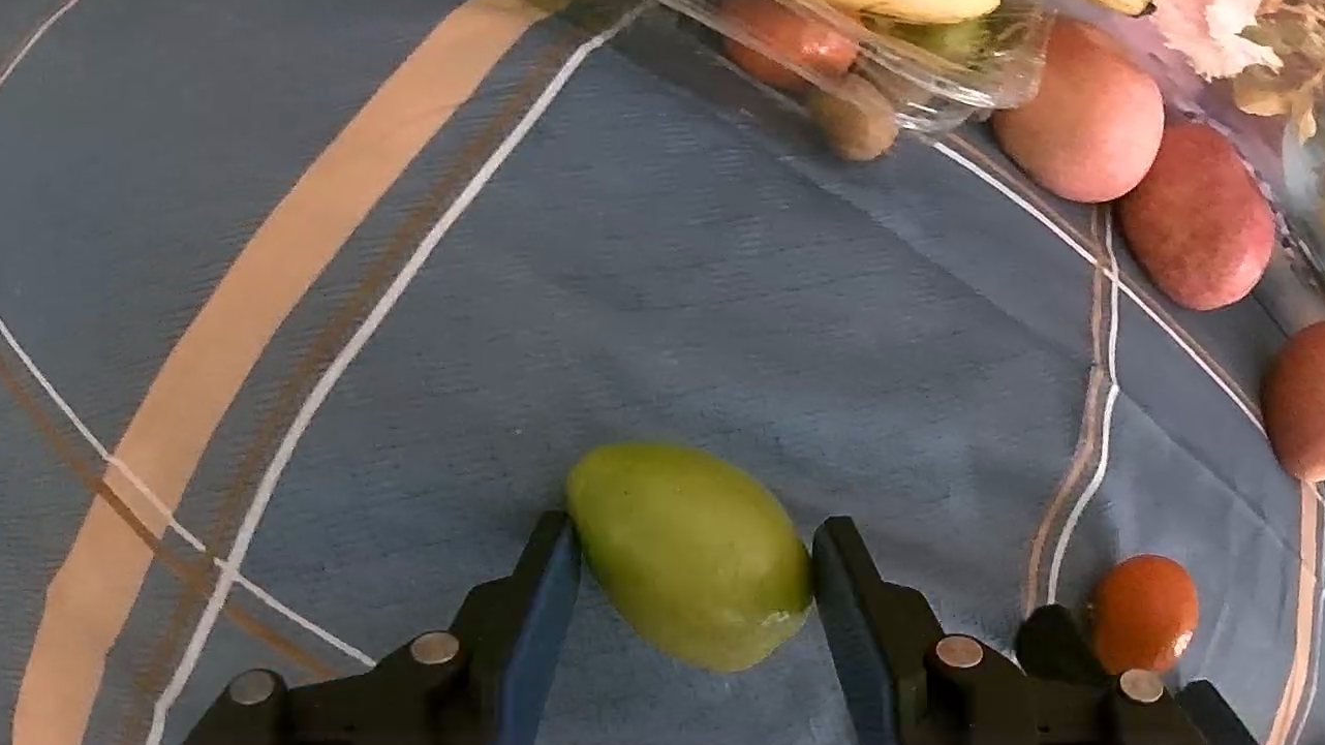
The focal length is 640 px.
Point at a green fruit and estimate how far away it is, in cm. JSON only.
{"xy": [691, 549], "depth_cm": 10.2}
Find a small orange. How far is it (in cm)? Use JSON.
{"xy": [1145, 606], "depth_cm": 13.7}
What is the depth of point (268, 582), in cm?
11.2
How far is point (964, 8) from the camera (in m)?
0.15
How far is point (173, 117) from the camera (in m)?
0.14
